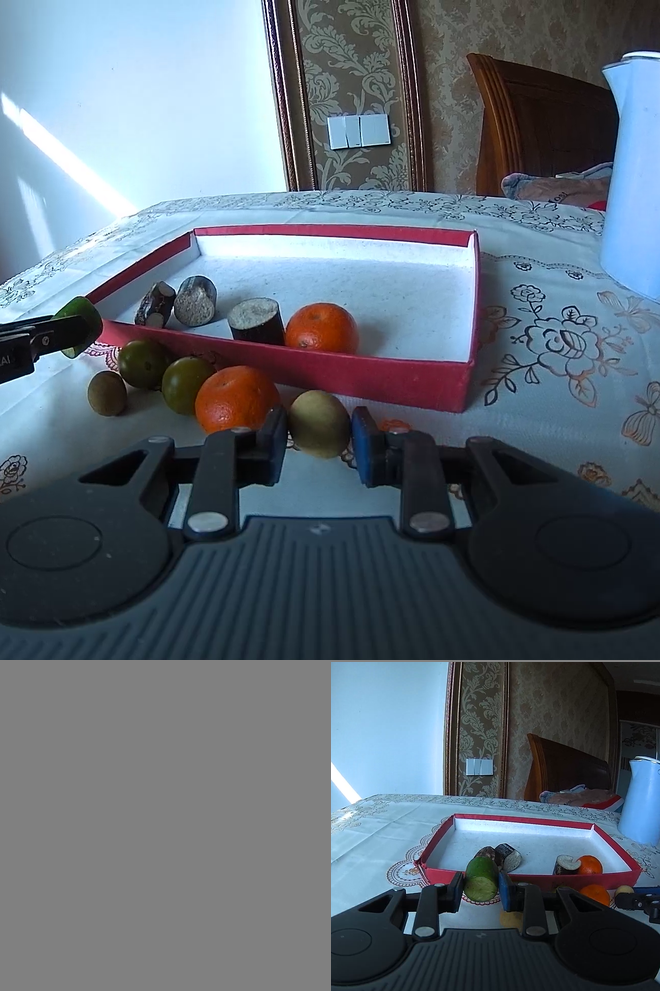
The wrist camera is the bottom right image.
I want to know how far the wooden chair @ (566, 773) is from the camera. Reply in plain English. Approximately 147.4 centimeters.
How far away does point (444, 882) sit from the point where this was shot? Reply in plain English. Around 21.2 centimeters.
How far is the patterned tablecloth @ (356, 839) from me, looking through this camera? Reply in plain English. Somewhere near 31.1 centimeters.
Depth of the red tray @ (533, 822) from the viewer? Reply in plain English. Maybe 39.2 centimeters.
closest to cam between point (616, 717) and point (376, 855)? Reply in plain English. Looks like point (376, 855).
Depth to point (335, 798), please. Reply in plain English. Point (335, 798) sits about 63.9 centimeters away.
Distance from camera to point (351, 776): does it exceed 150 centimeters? No.
